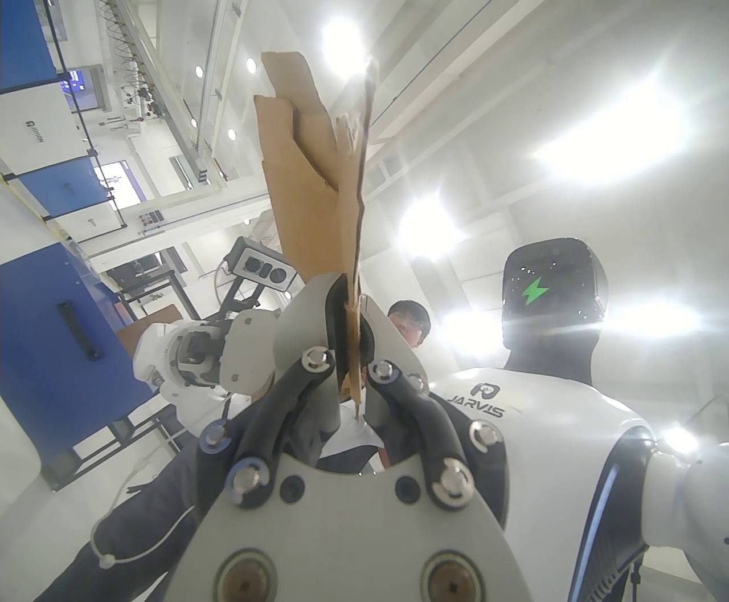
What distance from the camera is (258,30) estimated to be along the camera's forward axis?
14.151 ft

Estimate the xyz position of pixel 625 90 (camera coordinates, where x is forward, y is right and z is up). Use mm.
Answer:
(2615, 2948, 2291)

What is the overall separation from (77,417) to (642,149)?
475.2cm

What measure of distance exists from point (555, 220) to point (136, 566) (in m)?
4.858

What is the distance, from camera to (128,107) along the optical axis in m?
5.590

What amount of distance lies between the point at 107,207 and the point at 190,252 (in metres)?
2.290

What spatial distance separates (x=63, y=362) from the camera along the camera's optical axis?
0.527m

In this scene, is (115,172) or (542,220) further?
(115,172)

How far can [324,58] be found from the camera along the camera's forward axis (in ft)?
14.526

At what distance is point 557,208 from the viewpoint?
3598mm

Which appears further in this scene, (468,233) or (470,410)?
(468,233)

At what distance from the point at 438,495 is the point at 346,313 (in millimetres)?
72

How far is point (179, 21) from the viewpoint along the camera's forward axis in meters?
4.567

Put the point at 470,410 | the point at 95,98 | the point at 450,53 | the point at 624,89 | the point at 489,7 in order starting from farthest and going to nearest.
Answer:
the point at 95,98
the point at 450,53
the point at 489,7
the point at 624,89
the point at 470,410

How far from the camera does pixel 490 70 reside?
3.615 metres

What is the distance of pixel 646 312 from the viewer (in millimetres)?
3270

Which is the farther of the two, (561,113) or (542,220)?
(542,220)

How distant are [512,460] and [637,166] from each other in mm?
4290

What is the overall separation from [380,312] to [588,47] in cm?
465.1

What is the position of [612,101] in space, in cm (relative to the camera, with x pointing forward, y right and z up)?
(274.2, 289.2, 223.5)

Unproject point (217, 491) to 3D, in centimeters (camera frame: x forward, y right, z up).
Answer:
(6.2, -3.2, -4.5)

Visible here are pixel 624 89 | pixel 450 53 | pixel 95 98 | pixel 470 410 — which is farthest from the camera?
pixel 95 98

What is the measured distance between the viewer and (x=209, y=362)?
0.222m
